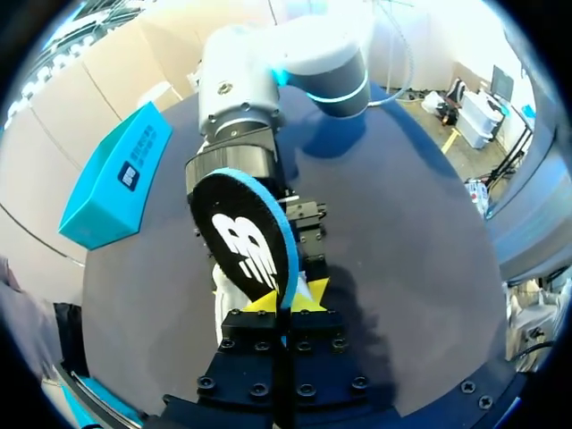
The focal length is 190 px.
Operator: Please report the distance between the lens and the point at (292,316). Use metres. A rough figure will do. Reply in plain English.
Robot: The point at (292,316) appears at a camera distance of 0.08 m.
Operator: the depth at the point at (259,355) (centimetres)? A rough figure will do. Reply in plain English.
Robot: In this image, the depth of the point at (259,355) is roughly 6 cm.
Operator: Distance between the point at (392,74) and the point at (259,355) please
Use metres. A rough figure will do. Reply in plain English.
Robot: The distance separating the point at (392,74) and the point at (259,355) is roughly 2.48 m.
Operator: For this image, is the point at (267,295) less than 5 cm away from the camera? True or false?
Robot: False
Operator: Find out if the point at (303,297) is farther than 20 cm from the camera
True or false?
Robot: False
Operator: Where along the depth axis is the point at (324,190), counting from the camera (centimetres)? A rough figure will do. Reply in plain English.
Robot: The camera is separated from the point at (324,190) by 27 cm.
